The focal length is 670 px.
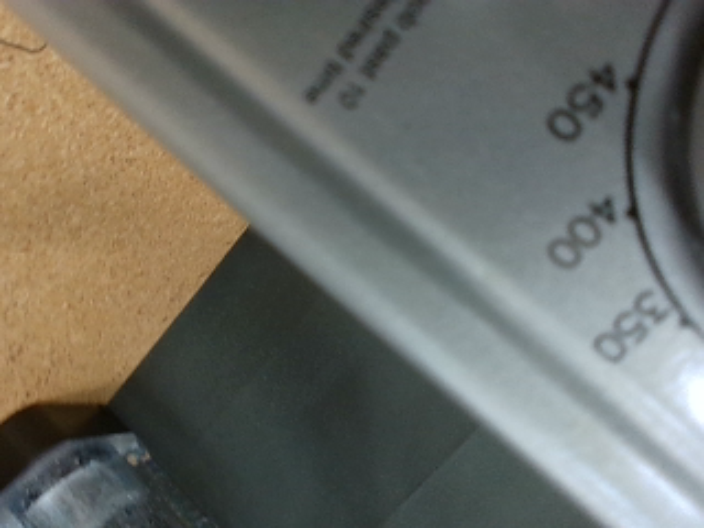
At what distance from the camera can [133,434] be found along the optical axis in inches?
18.51

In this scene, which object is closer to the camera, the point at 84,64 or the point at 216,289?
the point at 84,64

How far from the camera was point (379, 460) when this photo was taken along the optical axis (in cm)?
42.6

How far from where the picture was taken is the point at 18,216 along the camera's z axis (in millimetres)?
263

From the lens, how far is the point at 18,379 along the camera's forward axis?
35.5 cm

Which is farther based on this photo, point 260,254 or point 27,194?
point 260,254

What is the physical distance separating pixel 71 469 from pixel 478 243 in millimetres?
399

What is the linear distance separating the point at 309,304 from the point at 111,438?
15.3 centimetres

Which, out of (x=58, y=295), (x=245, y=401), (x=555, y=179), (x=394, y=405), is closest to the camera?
(x=555, y=179)

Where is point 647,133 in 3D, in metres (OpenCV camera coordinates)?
(0.021, -0.010, 0.050)

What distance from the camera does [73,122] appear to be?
0.817 ft

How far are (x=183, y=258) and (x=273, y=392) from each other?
112 mm

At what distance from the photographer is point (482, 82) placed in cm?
5.2

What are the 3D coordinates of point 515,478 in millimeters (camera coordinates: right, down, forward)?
(90, 127, 396)

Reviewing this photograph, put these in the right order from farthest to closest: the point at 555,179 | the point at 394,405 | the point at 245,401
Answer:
the point at 245,401 > the point at 394,405 > the point at 555,179

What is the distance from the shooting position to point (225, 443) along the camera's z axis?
1.528ft

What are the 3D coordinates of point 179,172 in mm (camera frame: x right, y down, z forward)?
(-90, -43, 330)

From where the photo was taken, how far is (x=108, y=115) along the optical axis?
0.26 m

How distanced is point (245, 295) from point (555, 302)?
0.41m

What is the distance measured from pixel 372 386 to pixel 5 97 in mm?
273

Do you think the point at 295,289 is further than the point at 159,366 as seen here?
No

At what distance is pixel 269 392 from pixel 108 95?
0.41 meters

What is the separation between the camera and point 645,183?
5.1cm
